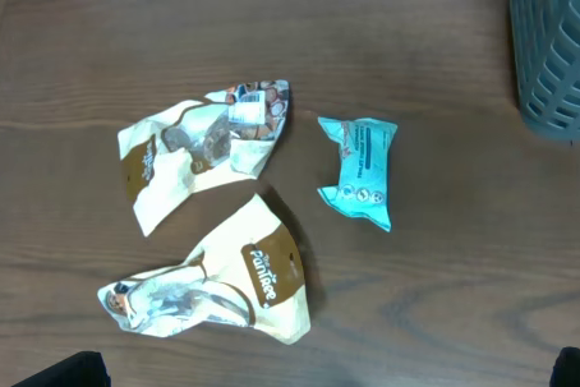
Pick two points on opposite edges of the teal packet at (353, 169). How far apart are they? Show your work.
Physical size ≈ 10.6 cm
Opposite edges: (351, 218), (357, 118)
Apparent size = √((357 - 351)² + (218 - 118)²) = 100 px
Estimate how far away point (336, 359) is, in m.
0.414
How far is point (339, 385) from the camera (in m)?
0.408
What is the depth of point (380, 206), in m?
0.409
